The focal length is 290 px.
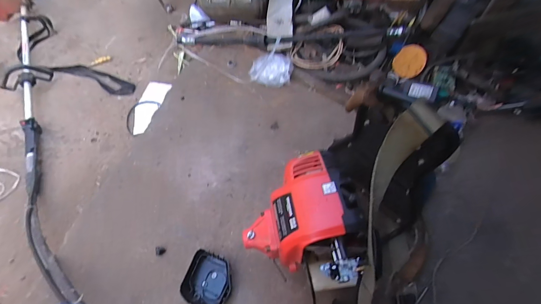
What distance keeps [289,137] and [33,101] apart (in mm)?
1098

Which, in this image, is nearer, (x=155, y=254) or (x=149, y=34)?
(x=155, y=254)

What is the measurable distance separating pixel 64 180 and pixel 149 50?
66.8 centimetres

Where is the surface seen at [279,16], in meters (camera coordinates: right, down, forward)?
(0.033, -0.492, 1.050)

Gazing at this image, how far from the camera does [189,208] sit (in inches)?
31.28

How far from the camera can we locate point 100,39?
4.681 ft

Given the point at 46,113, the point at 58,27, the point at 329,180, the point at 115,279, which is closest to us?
the point at 329,180

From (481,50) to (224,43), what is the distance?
895 millimetres

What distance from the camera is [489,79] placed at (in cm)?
98.7

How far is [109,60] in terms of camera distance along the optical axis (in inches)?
51.65

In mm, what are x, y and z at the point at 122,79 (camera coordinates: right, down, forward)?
(-629, -307, 1230)

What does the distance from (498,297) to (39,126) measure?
1.59 m

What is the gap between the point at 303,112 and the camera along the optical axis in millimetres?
943

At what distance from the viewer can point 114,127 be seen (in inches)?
43.23

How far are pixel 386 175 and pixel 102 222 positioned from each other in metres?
0.74

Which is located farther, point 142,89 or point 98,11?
point 98,11

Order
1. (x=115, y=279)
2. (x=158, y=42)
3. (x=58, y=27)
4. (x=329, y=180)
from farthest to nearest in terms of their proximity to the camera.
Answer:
(x=58, y=27) > (x=158, y=42) > (x=115, y=279) > (x=329, y=180)

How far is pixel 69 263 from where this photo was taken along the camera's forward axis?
72.0cm

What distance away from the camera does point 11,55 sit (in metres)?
1.41

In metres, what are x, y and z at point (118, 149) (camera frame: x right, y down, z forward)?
(-0.547, -0.008, 1.041)

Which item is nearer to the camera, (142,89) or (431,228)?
(431,228)

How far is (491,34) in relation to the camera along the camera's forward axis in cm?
92.2

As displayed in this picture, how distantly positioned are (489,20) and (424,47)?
18.9 centimetres
